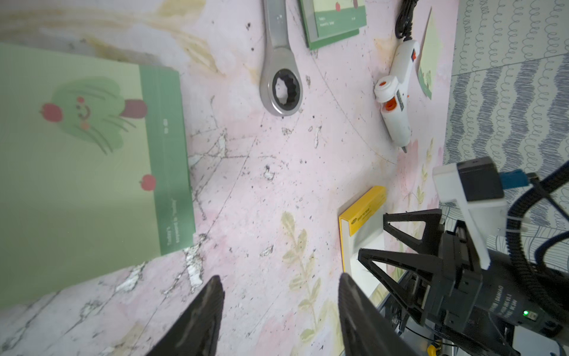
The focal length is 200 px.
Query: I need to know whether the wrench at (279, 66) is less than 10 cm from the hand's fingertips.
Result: no
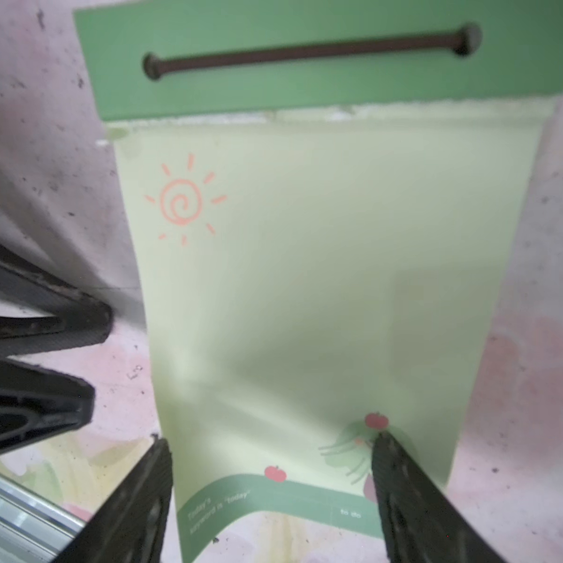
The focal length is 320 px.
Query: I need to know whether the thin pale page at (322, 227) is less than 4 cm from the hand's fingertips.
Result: no
